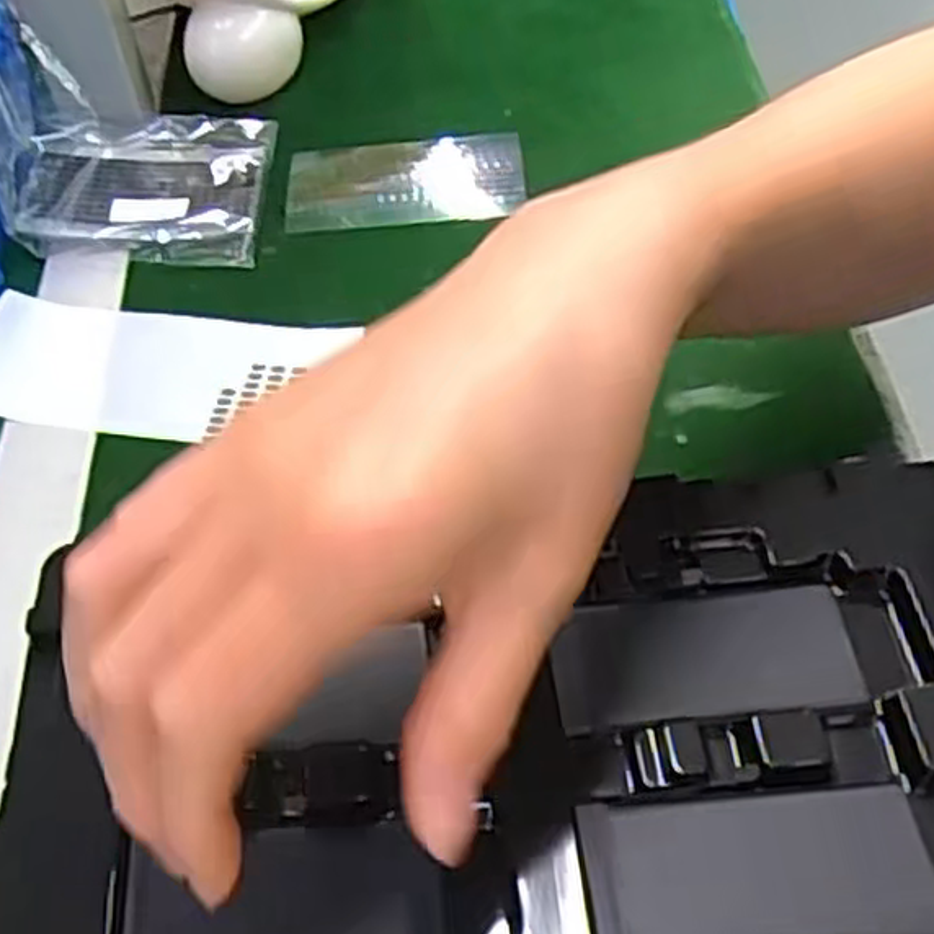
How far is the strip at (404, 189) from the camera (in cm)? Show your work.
Opposite edges: (286, 191), (524, 173)
Real size ≈ 11.3 cm
Apparent size = √((524 − 286)² + (191 − 173)²) = 239 px
Focal length ≈ 1100 px
Distance = focal length × real size / apparent size = 1100 × 11.3 / 239 = 52.0 cm
